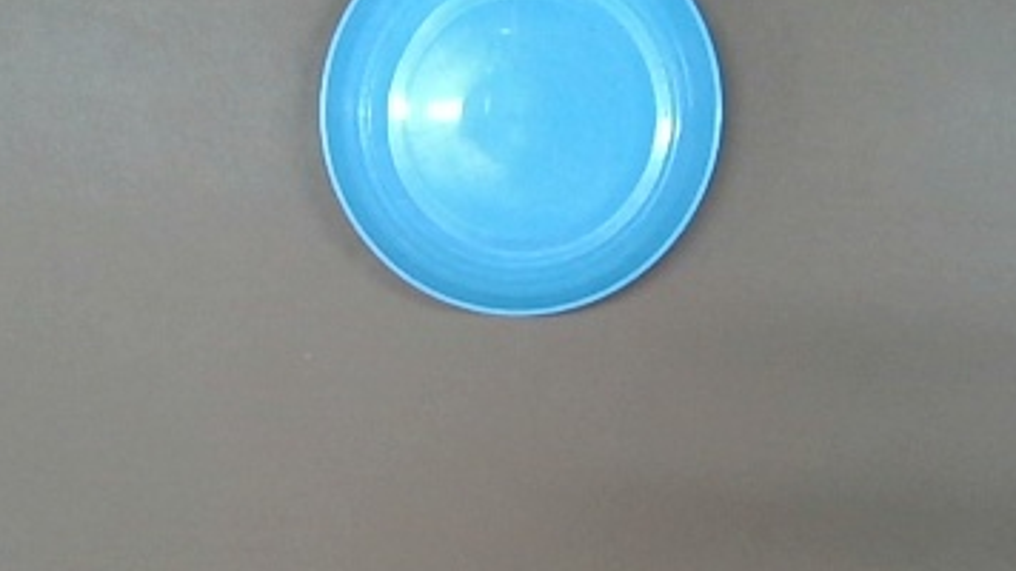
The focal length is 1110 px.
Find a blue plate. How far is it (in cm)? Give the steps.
Location: (517, 109)
Endpoints: (318, 109), (723, 109)
Size in the image = 723 − 318 = 405 px
True size ≈ 20.1 cm
Depth = focal length × true size ÷ size in the image = 1110 × 20.1 ÷ 405 = 55.1 cm
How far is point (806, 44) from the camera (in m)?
0.560
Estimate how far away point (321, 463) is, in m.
0.613
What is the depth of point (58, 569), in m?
0.632
